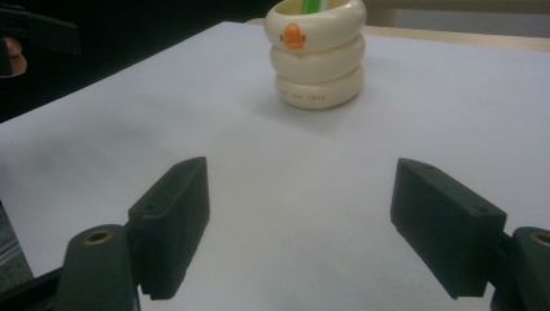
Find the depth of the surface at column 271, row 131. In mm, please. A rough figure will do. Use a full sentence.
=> The camera depth at the surface at column 271, row 131 is 299 millimeters.
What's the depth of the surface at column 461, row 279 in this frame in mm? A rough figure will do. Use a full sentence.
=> In camera coordinates, the surface at column 461, row 279 has a depth of 67 millimeters.
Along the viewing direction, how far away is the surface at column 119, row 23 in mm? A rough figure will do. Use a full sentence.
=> The picture puts the surface at column 119, row 23 at a depth of 567 millimeters.
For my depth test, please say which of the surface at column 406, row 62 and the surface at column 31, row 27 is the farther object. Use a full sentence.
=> Of the surface at column 406, row 62 and the surface at column 31, row 27, the one farther from the camera is the surface at column 406, row 62.
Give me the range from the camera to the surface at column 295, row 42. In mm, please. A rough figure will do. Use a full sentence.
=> The surface at column 295, row 42 appears at a camera distance of 258 millimeters.
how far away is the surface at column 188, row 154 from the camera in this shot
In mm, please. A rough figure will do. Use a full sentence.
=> Looking through the camera, the surface at column 188, row 154 is about 292 millimeters away.
